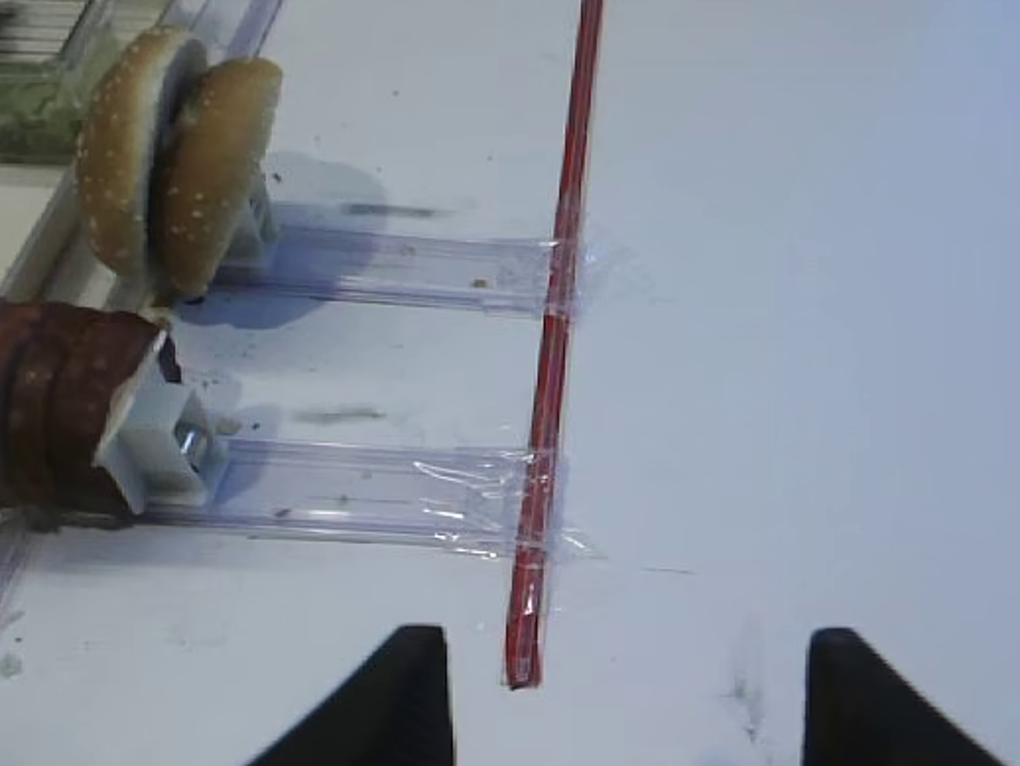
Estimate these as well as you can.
Please, the length of the sesame bun at (211, 160)? Roughly is fine. -> 0.08 meters
Depth to the sesame bun at (211, 160), please. Roughly is fine. -> 0.31 meters
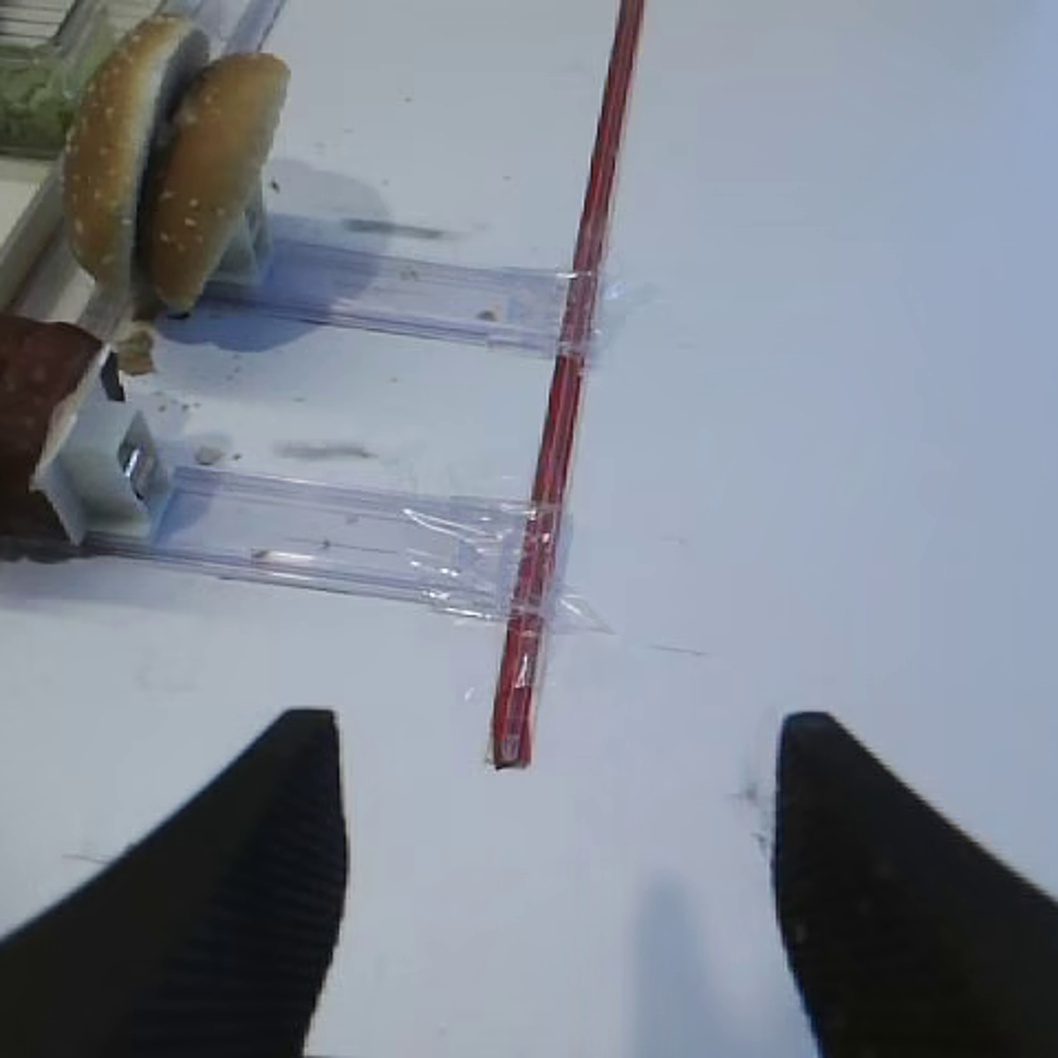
Depth to the red strip, please. Roughly is fine. -> 0.31 meters
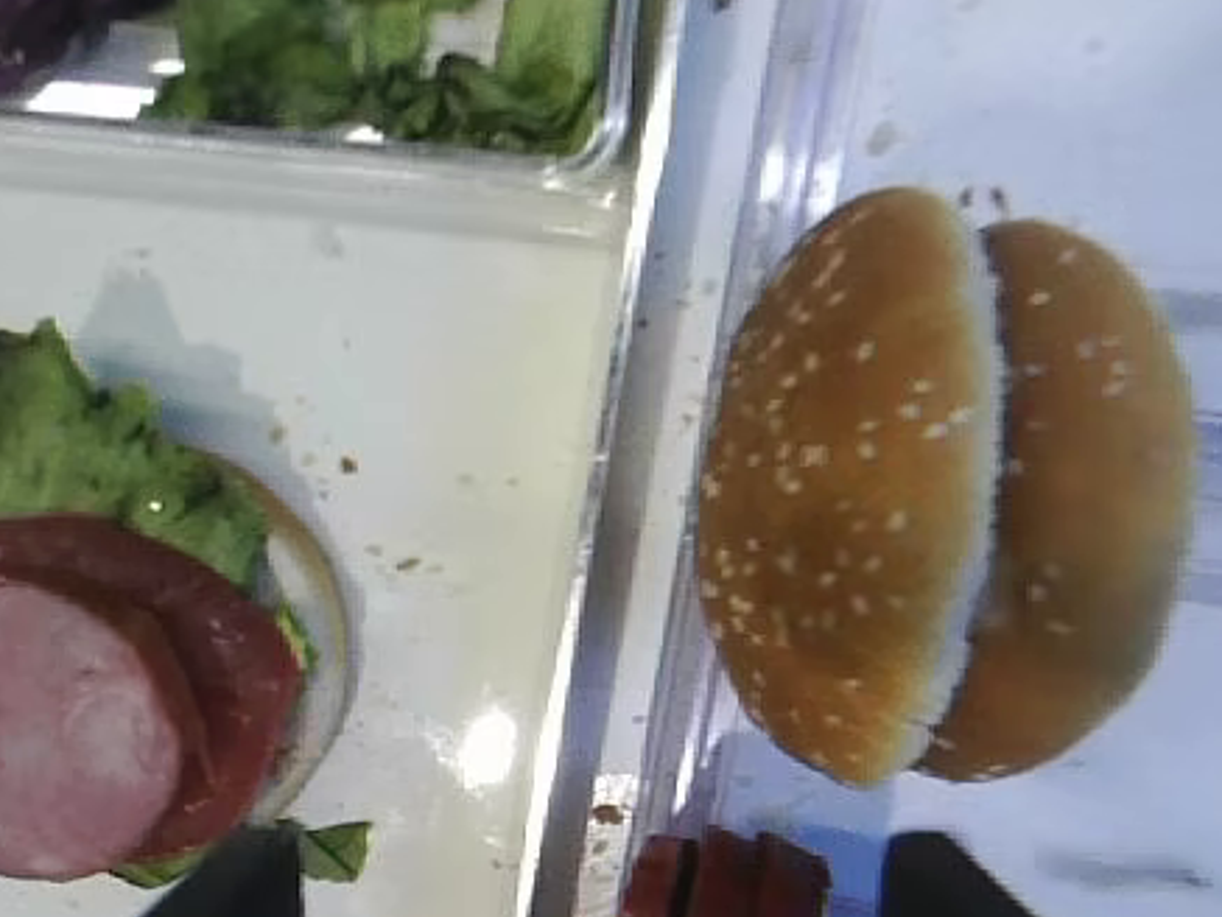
Depth to the sesame bun at (851, 454), please. Roughly is fine. -> 0.19 meters
